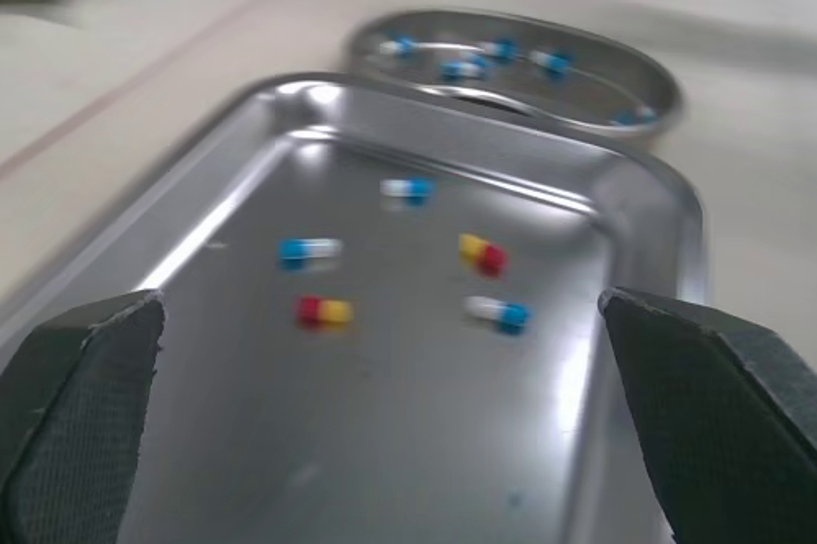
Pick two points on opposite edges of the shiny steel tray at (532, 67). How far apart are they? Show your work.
True span ≈ 17.8 cm
Edge pixels: (364, 26), (680, 104)
Span in pixels = √((680 − 364)² + (104 − 26)²) = 325 px
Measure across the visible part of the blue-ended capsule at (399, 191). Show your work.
True span ≈ 2.2 cm
Edge pixels: (382, 191), (431, 191)
Span in pixels = 431 − 382 = 49 px
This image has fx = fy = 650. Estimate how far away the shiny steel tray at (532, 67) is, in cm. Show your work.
Depth = focal length × true span ÷ span in pixels = 650 × 17.8 ÷ 325 = 35.6 cm
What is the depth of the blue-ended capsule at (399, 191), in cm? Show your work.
Depth = focal length × true span ÷ span in pixels = 650 × 2.2 ÷ 49 = 29.2 cm
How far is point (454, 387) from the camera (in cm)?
21.2
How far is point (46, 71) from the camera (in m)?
0.360
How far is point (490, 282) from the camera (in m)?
0.249
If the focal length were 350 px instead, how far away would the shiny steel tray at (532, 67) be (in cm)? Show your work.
Depth = focal length × true span ÷ span in pixels = 350 × 17.8 ÷ 325 = 19.2 cm
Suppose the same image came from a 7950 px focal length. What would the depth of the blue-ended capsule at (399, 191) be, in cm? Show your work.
Depth = focal length × true span ÷ span in pixels = 7950 × 2.2 ÷ 49 = 356.9 cm
